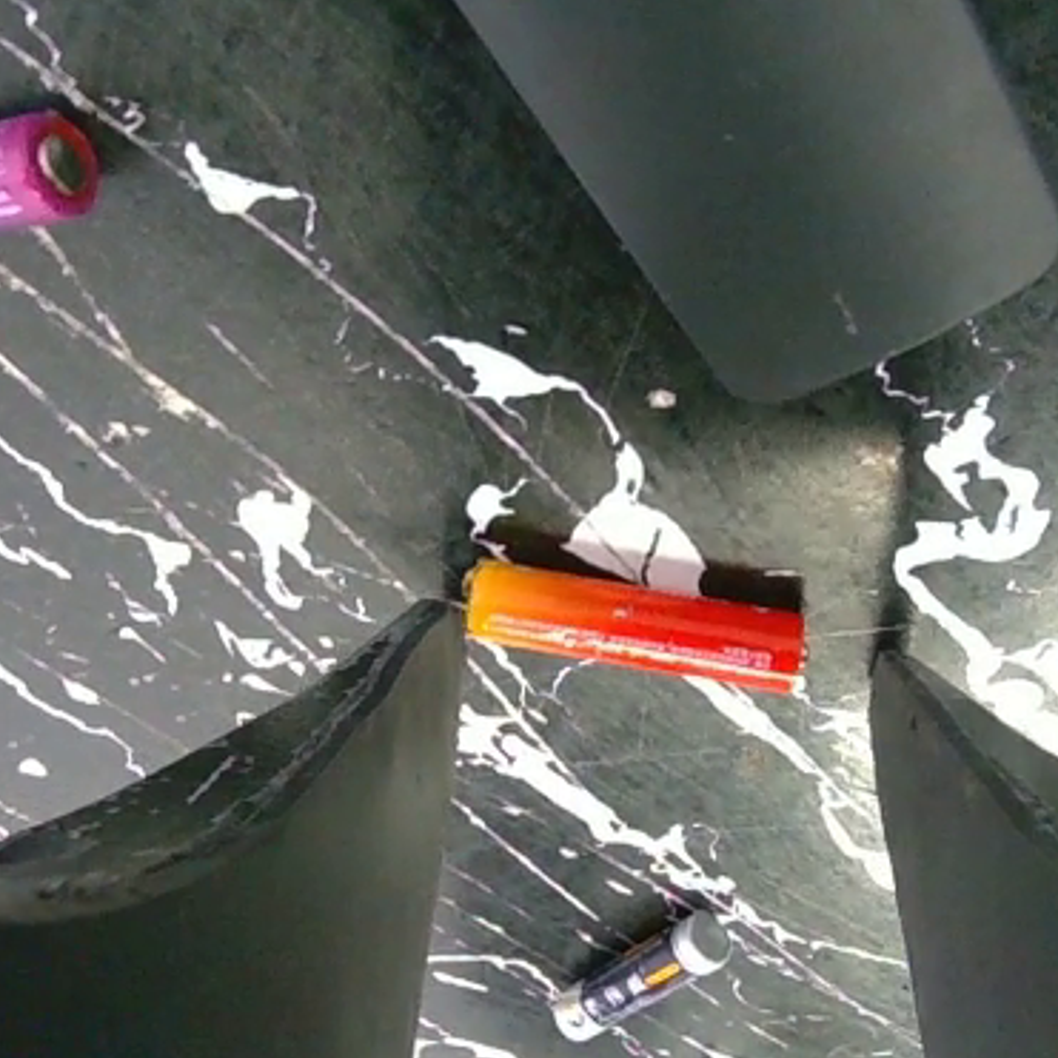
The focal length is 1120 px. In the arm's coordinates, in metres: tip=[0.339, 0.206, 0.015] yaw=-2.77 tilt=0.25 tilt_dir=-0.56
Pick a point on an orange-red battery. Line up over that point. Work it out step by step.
Orange-red battery: at (517, 605)
Where the gripper would land: (673, 653)
Error right in the image ~ -0.019 m
Error up in the image ~ 0.016 m
Image right, in the arm's axes = (cos(yaw), sin(yaw)) = (cos(-2.77), sin(-2.77)) = (-0.932, -0.363)
Image up, in the arm's axes = (-sin(yaw), cos(yaw)) = (0.363, -0.932)
Move = error right * image right + error up * image up = -0.019 * (-0.932, -0.363) + 0.016 * (0.363, -0.932) = (0.024, -0.008) m
New position = tip + move = (0.339, 0.206) + (0.024, -0.008) = (0.363, 0.198) m
Distance to move = sqrt(0.024**2 + (-0.008)**2) = 0.025 m
Lined up to begin with (within 0.02 m)? 0.025 >= 0.02, so no
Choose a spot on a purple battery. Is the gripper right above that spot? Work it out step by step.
Purple battery: at (24, 169)
Where the gripper would land: (673, 653)
Error right in the image ~ -0.060 m
Error up in the image ~ 0.071 m
Image right, in the arm's axes = (cos(yaw), sin(yaw)) = (cos(-2.77), sin(-2.77)) = (-0.932, -0.363)
Image up, in the arm's axes = (-sin(yaw), cos(yaw)) = (0.363, -0.932)
Move = error right * image right + error up * image up = -0.060 * (-0.932, -0.363) + 0.071 * (0.363, -0.932) = (0.082, -0.044) m
New position = tip + move = (0.339, 0.206) + (0.082, -0.044) = (0.421, 0.162) m
Distance to move = sqrt(0.082**2 + (-0.044)**2) = 0.093 m
Lined up (within 0.02 m)? 0.093 >= 0.02, so no
